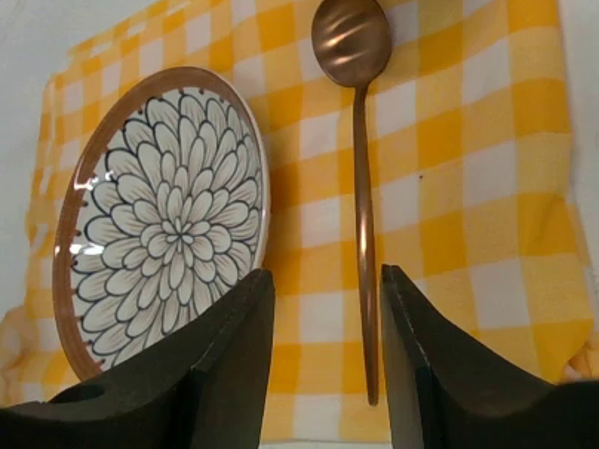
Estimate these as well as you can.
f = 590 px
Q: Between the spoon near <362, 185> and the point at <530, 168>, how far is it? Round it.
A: 0.09 meters
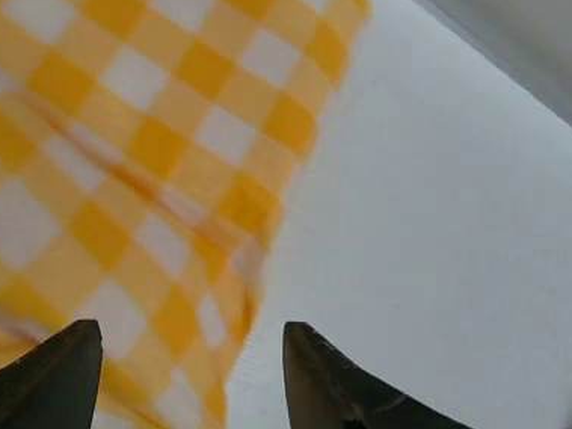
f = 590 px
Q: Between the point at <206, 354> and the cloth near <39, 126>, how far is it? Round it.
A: 0.13 meters
